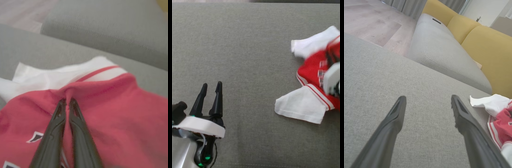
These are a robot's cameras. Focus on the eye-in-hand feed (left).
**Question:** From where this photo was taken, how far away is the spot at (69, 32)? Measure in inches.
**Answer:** About 16.6in.

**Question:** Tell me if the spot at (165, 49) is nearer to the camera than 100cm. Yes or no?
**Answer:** Yes.

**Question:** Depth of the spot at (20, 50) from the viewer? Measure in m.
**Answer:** About 0.208m.

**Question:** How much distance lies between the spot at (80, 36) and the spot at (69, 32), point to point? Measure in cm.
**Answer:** About 4.1cm.

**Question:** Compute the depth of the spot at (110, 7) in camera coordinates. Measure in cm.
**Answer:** About 50.7cm.

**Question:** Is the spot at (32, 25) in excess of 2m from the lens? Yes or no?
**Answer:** No.

